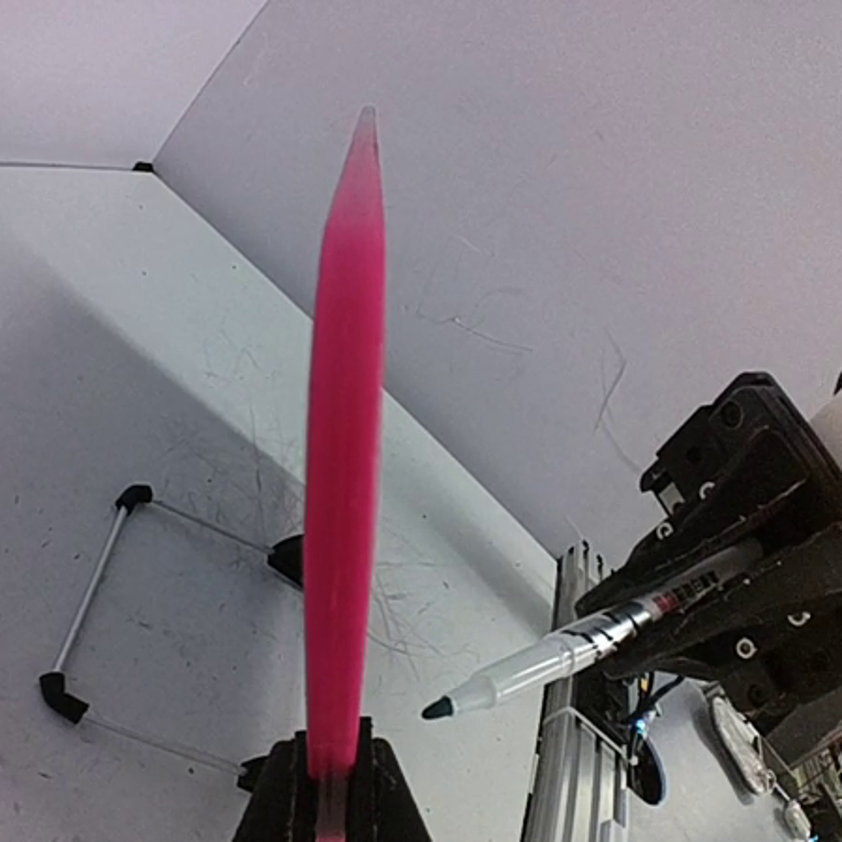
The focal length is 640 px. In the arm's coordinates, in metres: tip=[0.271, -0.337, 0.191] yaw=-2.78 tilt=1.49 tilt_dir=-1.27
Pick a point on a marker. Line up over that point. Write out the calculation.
Marker: at (559, 655)
Spot straight below the gripper: below the picture
Error right in the picture ≈ 0.040 m
Error up in the picture ≈ 0.027 m
Picture right, in the arm's axes = (cos(yaw), sin(yaw)) = (cos(-2.78), sin(-2.78)) = (-0.935, -0.354)
Picture up, in the arm's axes = (-sin(yaw), cos(yaw)) = (0.354, -0.935)
Move = error right · picture right + error up · picture up = 0.040 · (-0.935, -0.354) + 0.027 · (0.354, -0.935) = (-0.028, -0.039) m
New position = tip + move = (0.271, -0.337) + (-0.028, -0.039) = (0.243, -0.376) m
Length of the move = √((-0.028)² + (-0.039)²) = 0.048 m
Lined up to begin with (within 0.02 m)? 0.048 ≥ 0.02, so no
